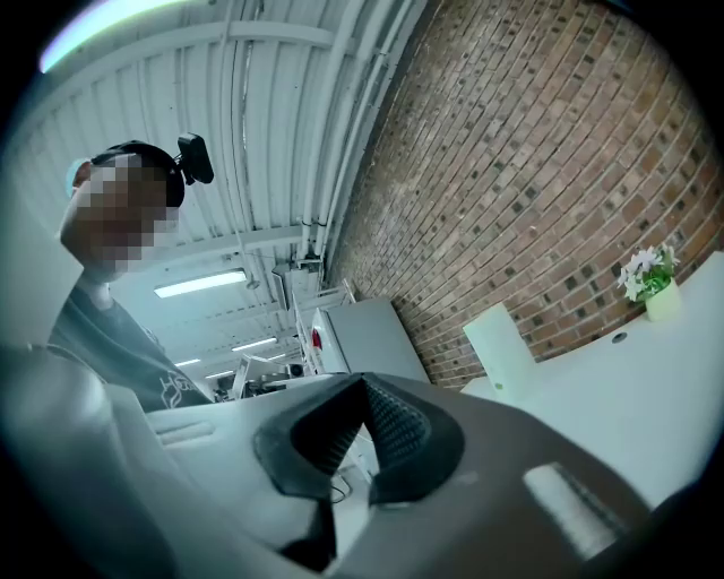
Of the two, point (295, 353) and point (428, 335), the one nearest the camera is point (428, 335).
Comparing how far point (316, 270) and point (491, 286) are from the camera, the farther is point (316, 270).
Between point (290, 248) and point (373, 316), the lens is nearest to point (373, 316).
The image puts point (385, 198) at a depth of 117.7 cm.
